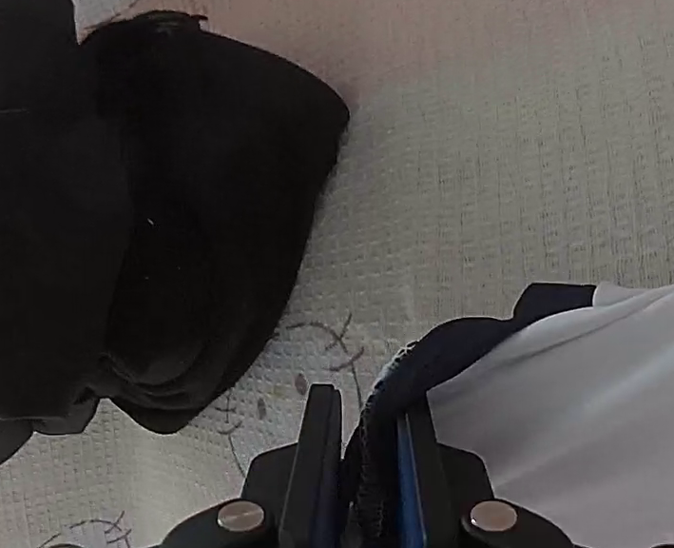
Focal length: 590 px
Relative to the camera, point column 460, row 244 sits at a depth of 273 mm.
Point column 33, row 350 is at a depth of 225 mm.
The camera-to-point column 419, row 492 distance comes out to 83 mm.
